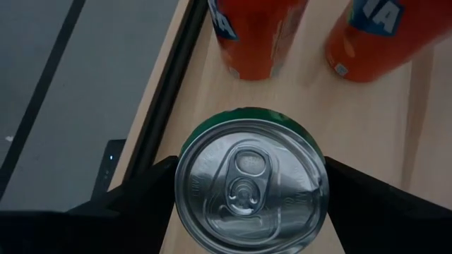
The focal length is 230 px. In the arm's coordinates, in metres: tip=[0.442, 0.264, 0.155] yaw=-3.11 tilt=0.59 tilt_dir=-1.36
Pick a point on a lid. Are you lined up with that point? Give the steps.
Lid: pixel (251, 187)
Going straight down, the gripper lands at: (248, 168)
Error right in the picture ≈ 0.002 m
Error up in the picture ≈ -0.008 m
Picture right, in the arm's axes = (cos(yaw), sin(yaw)) = (cos(-3.11), sin(-3.11)) = (-1.000, -0.032)
Picture up, in the arm's axes = (-sin(yaw), cos(yaw)) = (0.032, -1.000)
Move = error right × picture right + error up × picture up = 0.002 × (-1.000, -0.032) + (-0.008) × (0.032, -1.000) = (-0.002, 0.008) m
New position = tip + move = (0.442, 0.264) + (-0.002, 0.008) = (0.440, 0.272) m
Length of the move = √((-0.002)² + 0.008²) = 0.008 m
Lined up (within 0.02 m)? 0.008 < 0.02, so yes
